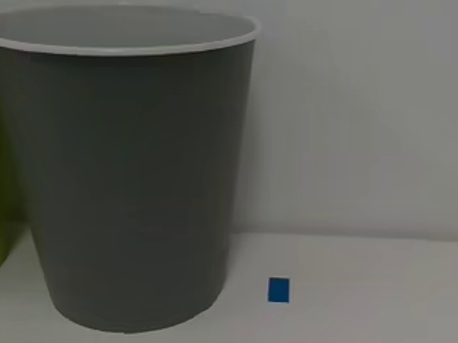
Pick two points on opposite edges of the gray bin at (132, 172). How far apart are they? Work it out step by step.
Actual size ≈ 28.0 cm
Edge pixels: (103, 331), (114, 4)
Size in the image = √((114 - 103)² + (331 - 4)²) = 327 px
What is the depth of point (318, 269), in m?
0.550
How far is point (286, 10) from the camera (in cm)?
51.2
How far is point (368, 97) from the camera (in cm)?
54.9
